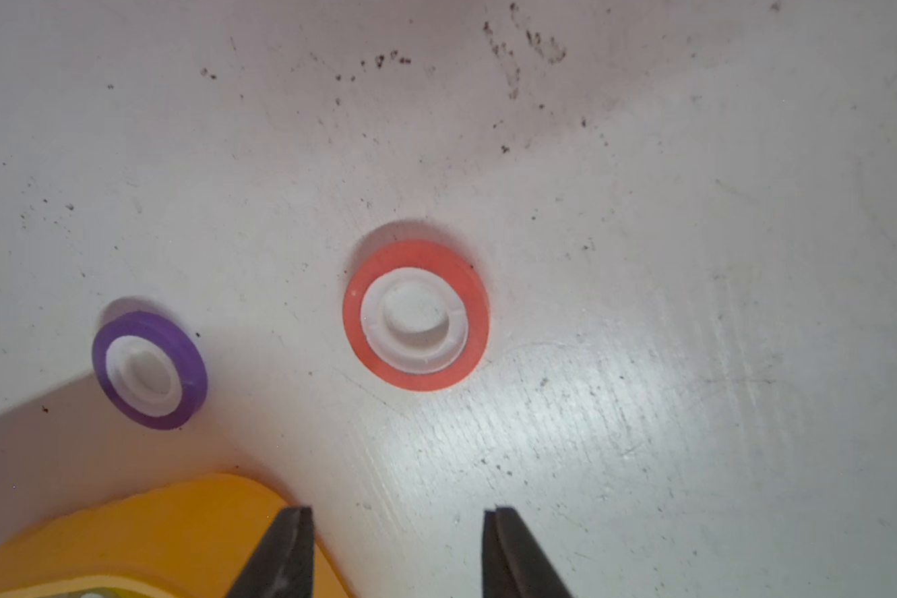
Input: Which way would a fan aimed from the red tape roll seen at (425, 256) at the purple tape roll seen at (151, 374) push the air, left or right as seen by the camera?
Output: Left.
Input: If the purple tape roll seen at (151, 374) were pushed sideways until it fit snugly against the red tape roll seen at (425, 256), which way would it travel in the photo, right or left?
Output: Right.
